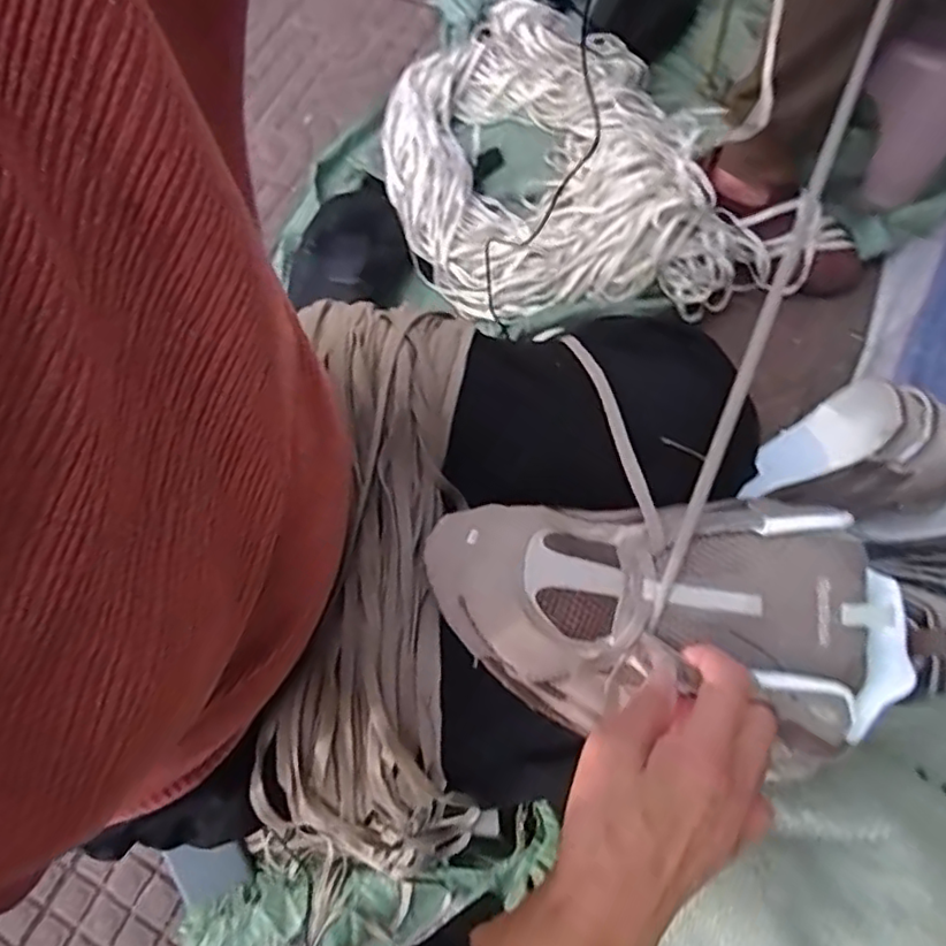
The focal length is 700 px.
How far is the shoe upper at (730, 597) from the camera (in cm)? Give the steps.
Endpoints: (440, 613), (906, 616)
Real size ≈ 25.5 cm
Size in the image = sqrt((906 - 440)^2 + (616 - 613)^2) = 466 px
Distance = focal length * real size / size in the image = 700 * 25.5 / 466 = 38.3 cm
